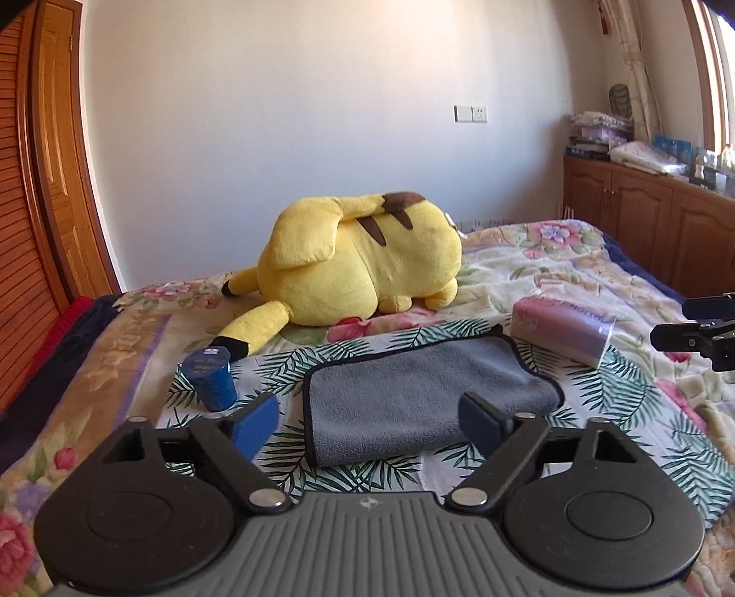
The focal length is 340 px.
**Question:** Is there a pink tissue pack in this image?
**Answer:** Yes

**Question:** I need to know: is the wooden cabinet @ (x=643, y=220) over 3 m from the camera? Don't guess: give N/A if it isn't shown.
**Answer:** No

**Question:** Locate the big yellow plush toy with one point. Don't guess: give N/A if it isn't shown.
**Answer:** (x=359, y=266)

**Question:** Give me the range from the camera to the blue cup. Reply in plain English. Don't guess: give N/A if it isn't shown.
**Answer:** Measured from the camera, the blue cup is 0.372 m away.

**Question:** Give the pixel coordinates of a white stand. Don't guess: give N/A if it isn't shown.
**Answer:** N/A

